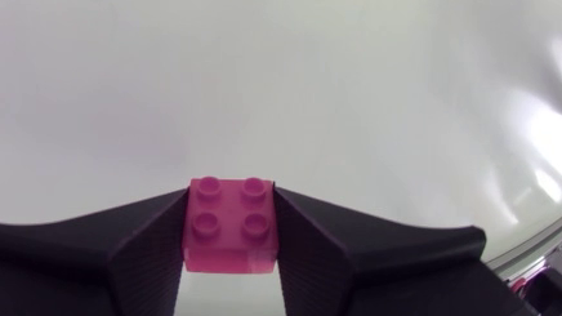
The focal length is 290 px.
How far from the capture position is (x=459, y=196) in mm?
207

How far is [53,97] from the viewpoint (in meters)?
0.123

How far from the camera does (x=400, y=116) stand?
0.158 meters

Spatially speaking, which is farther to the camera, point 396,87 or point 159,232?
point 396,87

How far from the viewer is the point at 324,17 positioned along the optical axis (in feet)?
0.407

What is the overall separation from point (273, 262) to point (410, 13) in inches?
5.18

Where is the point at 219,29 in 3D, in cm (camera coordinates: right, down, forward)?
(-2.7, -5.8, 12.1)

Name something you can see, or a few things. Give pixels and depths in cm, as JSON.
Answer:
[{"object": "red brick", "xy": [231, 223], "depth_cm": 9.4}]

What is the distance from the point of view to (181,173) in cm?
15.9

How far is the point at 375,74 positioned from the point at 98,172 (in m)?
0.169

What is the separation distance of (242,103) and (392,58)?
0.082 m

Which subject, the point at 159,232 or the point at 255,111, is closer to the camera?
the point at 159,232

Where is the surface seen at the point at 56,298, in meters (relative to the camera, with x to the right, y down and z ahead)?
(-0.034, 0.025, 0.033)

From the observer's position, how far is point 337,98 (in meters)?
0.147

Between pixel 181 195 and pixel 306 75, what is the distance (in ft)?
0.276

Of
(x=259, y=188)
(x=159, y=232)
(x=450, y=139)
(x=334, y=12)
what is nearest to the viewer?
(x=159, y=232)

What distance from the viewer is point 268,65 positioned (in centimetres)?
13.3

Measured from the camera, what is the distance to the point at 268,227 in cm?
9.3
